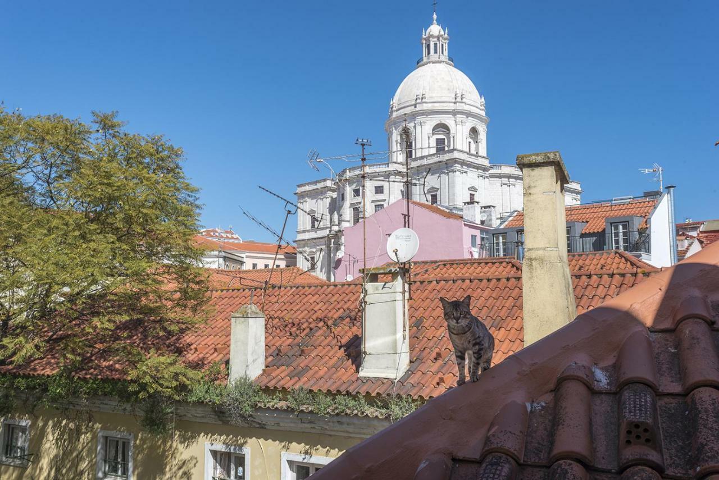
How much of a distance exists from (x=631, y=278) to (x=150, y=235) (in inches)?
374

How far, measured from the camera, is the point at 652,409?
243 cm

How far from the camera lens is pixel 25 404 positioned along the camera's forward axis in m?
13.8

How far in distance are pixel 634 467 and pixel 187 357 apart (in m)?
11.7

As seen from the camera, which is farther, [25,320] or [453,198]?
[453,198]

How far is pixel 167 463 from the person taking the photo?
1183cm

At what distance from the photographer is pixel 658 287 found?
11.0 ft

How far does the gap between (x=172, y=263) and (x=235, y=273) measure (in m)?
13.6

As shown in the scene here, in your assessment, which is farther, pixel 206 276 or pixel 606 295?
pixel 206 276

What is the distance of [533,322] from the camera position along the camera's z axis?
8.53 metres

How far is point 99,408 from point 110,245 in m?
3.92

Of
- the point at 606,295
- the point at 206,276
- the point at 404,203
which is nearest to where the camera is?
the point at 606,295

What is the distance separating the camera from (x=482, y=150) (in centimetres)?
7438

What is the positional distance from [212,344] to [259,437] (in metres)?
3.06

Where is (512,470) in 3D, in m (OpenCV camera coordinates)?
(0.62, 0.93, 2.41)

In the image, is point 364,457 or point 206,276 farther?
point 206,276

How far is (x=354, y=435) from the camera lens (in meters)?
9.91

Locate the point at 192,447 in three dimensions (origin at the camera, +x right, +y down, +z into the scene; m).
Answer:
(-3.23, 4.02, 11.57)

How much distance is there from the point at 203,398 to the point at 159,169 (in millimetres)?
4981

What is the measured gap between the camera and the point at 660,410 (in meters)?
2.47

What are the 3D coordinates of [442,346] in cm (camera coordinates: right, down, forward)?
(151, 194, 1088)

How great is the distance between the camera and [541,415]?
2719 mm

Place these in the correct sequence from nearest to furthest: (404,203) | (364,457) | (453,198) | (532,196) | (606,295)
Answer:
(364,457) < (532,196) < (606,295) < (404,203) < (453,198)
